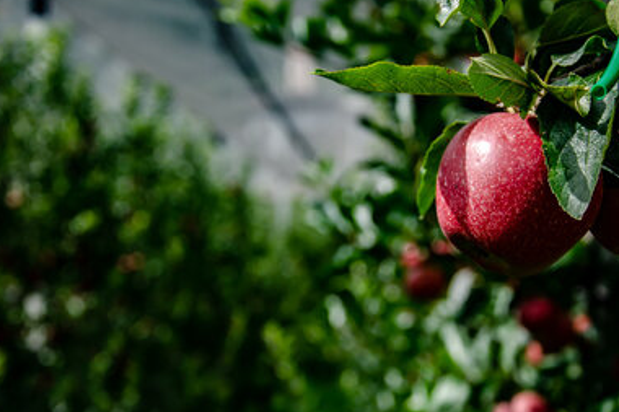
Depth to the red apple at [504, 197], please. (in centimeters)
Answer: 41.2 cm
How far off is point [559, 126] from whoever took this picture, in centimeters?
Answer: 38.0 cm
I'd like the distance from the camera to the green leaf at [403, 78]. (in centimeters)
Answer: 39.1 cm
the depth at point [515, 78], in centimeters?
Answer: 39.3 cm
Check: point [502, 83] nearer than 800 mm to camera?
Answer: yes
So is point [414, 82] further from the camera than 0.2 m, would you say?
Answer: yes
